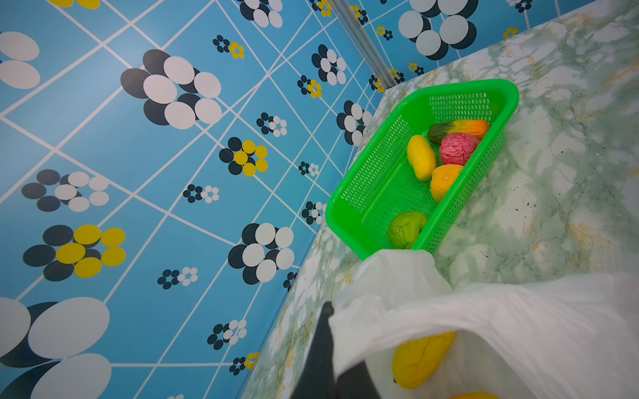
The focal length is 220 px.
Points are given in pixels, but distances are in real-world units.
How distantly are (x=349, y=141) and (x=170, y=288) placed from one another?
0.61 metres

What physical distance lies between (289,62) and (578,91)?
63.0cm

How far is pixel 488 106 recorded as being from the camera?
16.39 inches

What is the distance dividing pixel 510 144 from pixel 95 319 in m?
0.81

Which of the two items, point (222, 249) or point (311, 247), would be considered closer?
point (222, 249)

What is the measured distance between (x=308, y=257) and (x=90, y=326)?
1.409 feet

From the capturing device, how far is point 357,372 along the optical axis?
0.201ft

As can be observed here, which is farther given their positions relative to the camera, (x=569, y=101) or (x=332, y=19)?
(x=332, y=19)

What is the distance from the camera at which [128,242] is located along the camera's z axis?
432 millimetres

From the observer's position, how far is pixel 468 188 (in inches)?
14.84

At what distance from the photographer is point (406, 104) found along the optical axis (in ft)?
1.78

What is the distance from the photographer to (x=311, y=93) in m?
0.69

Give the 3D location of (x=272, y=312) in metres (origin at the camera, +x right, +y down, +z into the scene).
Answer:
(-0.164, 0.319, 0.603)

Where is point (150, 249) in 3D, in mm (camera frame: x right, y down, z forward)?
(-370, 121, 452)

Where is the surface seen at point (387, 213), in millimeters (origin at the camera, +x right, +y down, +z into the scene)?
(123, 59, 510)

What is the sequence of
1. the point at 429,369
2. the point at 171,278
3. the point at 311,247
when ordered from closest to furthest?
the point at 429,369, the point at 171,278, the point at 311,247

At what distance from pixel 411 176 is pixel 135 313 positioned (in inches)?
24.86

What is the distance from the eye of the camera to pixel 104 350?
410 millimetres

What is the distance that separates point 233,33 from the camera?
1.806ft

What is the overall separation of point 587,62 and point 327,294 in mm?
640

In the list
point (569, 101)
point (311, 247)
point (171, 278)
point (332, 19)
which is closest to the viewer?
point (569, 101)

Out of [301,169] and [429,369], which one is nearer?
[429,369]

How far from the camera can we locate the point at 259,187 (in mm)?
590
